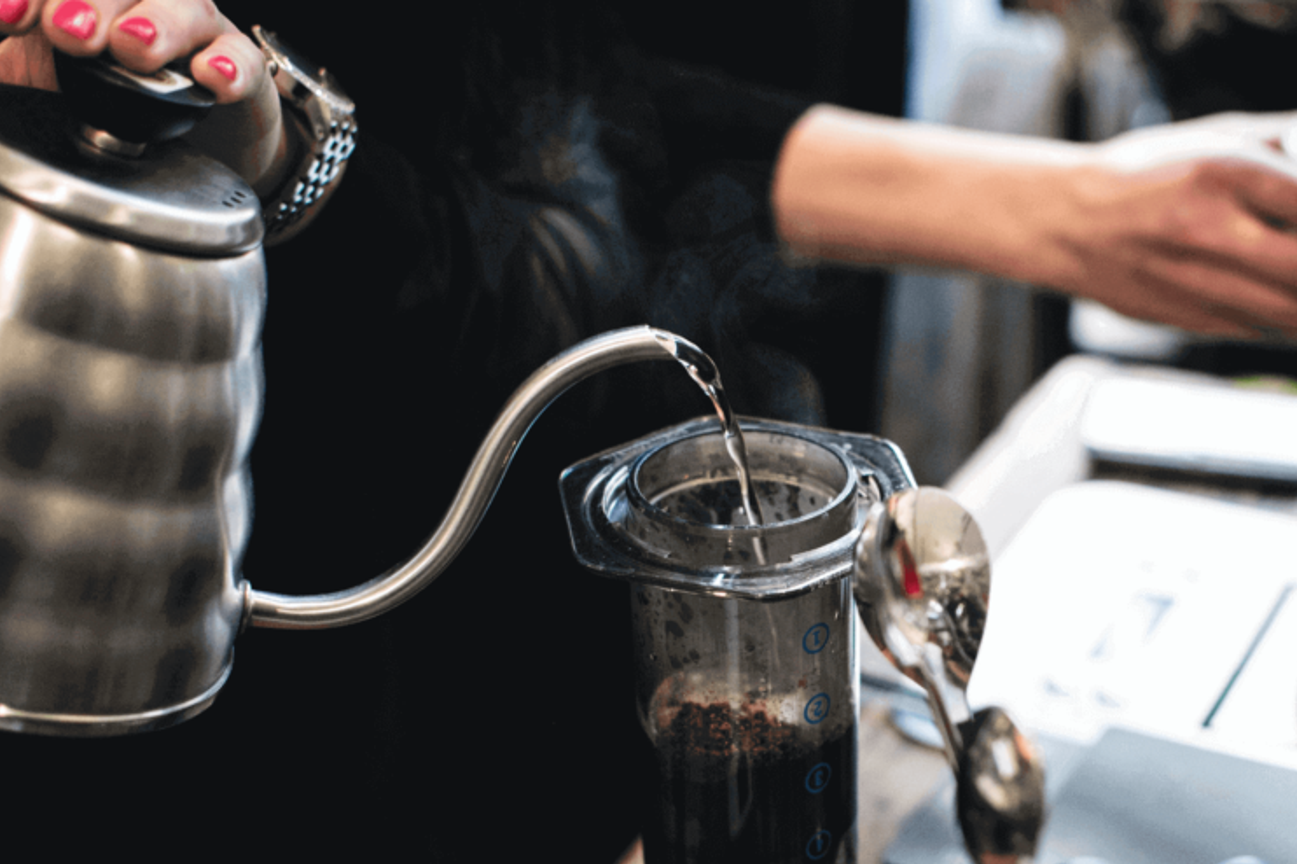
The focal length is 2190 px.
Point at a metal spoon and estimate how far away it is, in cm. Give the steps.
Pixel: (927, 597)
Endpoints: (908, 490), (958, 768)
Size in pixels = √((958 − 908)² + (768 − 490)²) = 282 px
Actual size ≈ 7.5 cm
Depth = focal length × actual size ÷ size in pixels = 2190 × 7.5 ÷ 282 = 58.2 cm
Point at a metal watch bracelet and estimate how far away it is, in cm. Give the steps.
Pixel: (308, 174)
Endpoints: (270, 243), (348, 118)
Size in pixels = √((348 − 270)² + (243 − 118)²) = 147 px
Actual size ≈ 4.4 cm
Depth = focal length × actual size ÷ size in pixels = 2190 × 4.4 ÷ 147 = 65.6 cm
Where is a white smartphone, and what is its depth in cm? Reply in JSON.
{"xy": [1206, 429], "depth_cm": 130.7}
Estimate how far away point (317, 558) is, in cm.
80.9
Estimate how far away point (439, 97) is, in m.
0.860
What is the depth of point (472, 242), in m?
0.887
